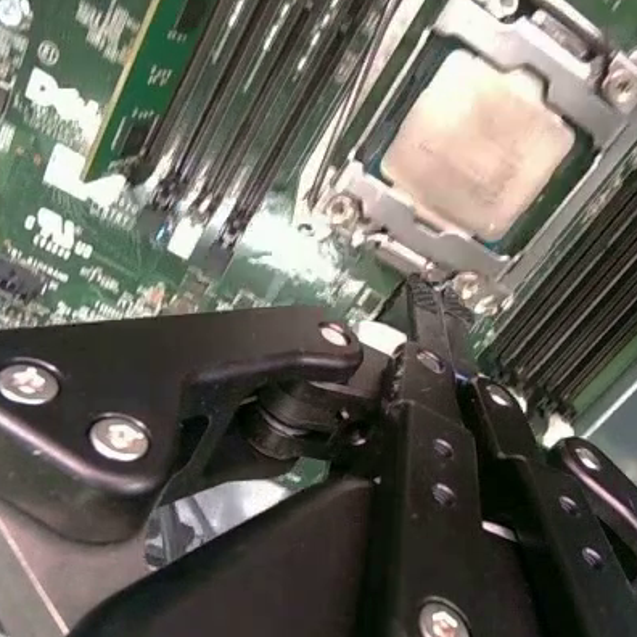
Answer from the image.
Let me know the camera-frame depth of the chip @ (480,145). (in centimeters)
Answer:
The chip @ (480,145) sits 17.4 centimeters from the camera.
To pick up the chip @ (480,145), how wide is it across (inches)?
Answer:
To fit around the chip @ (480,145), the fingers should spread 1.7 inches.
